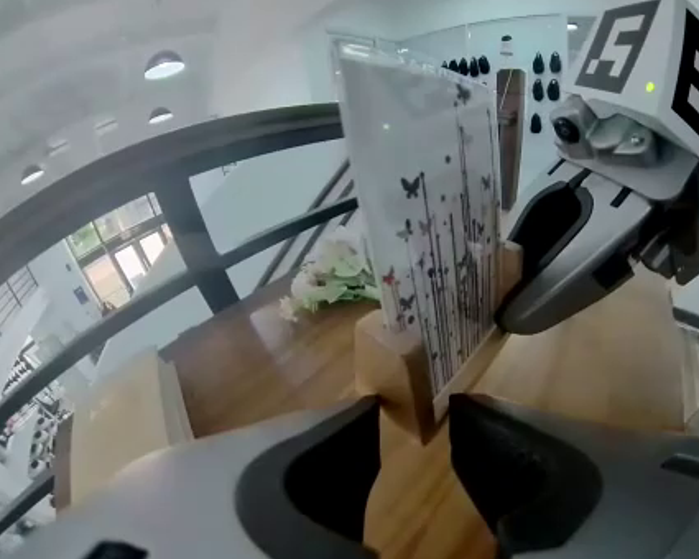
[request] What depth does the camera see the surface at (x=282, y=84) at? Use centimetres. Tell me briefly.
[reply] It's 293.6 centimetres away.
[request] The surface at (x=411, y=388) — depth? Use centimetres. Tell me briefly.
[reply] About 10.4 centimetres from the camera.
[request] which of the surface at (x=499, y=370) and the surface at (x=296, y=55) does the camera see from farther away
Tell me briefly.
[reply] The surface at (x=296, y=55) is the more distant one.
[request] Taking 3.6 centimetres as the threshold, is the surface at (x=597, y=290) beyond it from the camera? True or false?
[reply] True.
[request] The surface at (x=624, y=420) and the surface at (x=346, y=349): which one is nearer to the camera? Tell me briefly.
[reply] The surface at (x=624, y=420) is closest.
